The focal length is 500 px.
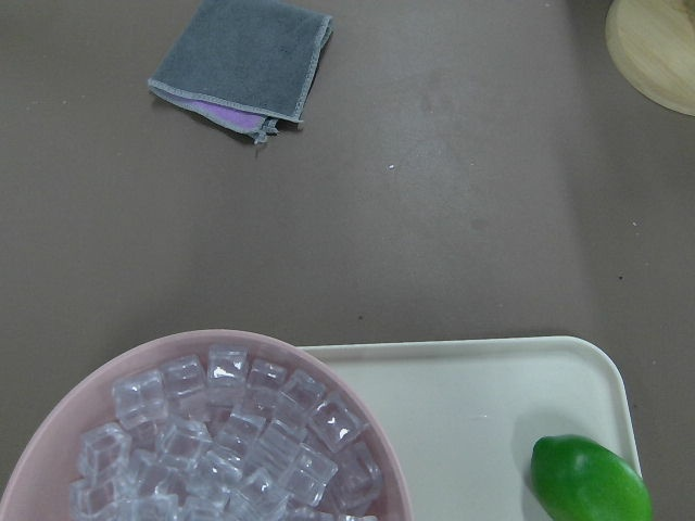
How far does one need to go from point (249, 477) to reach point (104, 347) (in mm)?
165

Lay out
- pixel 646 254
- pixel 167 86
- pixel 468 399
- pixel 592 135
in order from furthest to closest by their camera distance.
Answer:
1. pixel 167 86
2. pixel 592 135
3. pixel 646 254
4. pixel 468 399

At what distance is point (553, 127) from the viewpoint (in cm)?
39.7

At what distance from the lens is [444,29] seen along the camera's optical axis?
436mm

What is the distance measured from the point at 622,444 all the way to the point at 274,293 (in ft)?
0.825

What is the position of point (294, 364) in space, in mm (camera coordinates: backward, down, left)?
(-264, 56, 28)

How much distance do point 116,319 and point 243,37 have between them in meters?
0.259

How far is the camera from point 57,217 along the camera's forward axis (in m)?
0.403

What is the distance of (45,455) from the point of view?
0.844 feet

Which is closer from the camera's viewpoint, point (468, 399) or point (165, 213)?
point (468, 399)

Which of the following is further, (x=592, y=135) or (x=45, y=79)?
(x=45, y=79)

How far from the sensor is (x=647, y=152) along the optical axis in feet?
1.261

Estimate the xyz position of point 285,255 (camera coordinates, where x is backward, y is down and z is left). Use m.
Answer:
(-0.379, -0.002, 0.048)

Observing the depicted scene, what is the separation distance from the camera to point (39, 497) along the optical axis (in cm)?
25.8

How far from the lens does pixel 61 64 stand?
45.3cm

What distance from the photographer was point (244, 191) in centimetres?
39.9

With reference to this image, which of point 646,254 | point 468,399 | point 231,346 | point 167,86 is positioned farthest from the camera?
point 167,86

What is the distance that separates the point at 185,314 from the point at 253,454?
134 mm

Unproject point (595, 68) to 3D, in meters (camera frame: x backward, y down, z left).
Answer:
(-0.412, -0.156, -0.203)

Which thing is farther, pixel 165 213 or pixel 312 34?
pixel 312 34

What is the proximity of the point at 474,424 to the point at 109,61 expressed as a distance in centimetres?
43.0

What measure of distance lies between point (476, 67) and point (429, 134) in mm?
75

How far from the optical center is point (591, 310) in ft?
1.145
